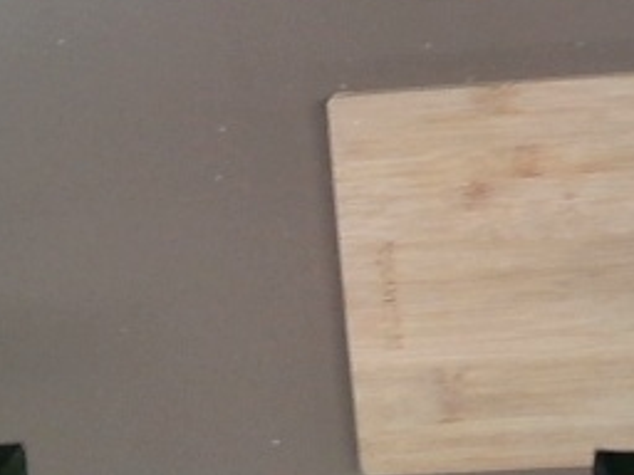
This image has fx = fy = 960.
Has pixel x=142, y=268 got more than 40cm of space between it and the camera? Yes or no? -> Yes.
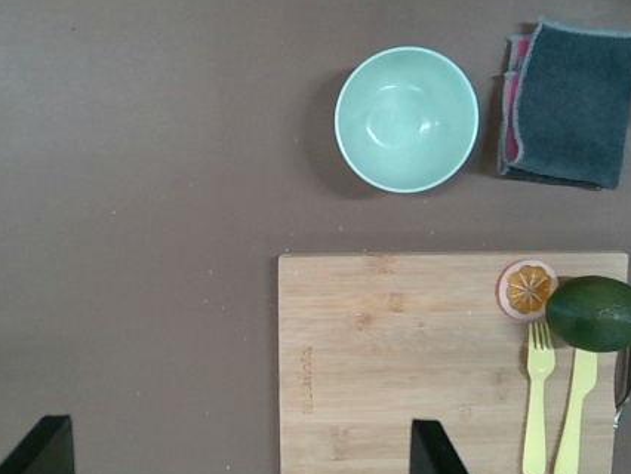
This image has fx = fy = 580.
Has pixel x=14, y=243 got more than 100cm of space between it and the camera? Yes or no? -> No.
